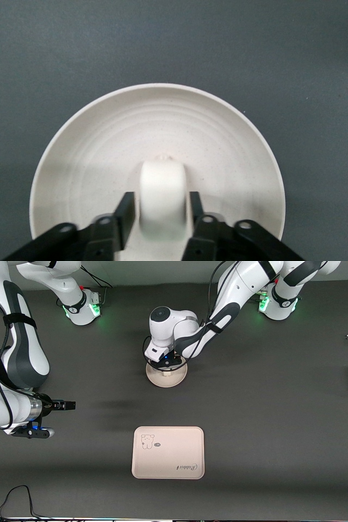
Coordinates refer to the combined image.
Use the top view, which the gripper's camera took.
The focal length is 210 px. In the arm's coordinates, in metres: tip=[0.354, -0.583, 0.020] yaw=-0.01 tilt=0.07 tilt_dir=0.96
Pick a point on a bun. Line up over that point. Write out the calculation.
Bun: at (163, 190)
Spot straight below the gripper: (162, 212)
Gap right in the picture ≈ 0.001 m
Gap up in the picture ≈ 0.020 m
Picture right, in the arm's axes = (cos(yaw), sin(yaw)) = (cos(-0.01), sin(-0.01)) = (1.000, -0.010)
Picture up, in the arm's axes = (-sin(yaw), cos(yaw)) = (0.010, 1.000)
Move = gap right × picture right + gap up × picture up = 0.001 × (1.000, -0.010) + 0.020 × (0.010, 1.000) = (0.001, 0.020) m
New position = tip + move = (0.354, -0.583) + (0.001, 0.020) = (0.355, -0.563) m
Length of the move = √(0.001² + 0.020²) = 0.02002 m
Lined up before moving (within 0.02 m)? 0.02002 ≥ 0.02, so no
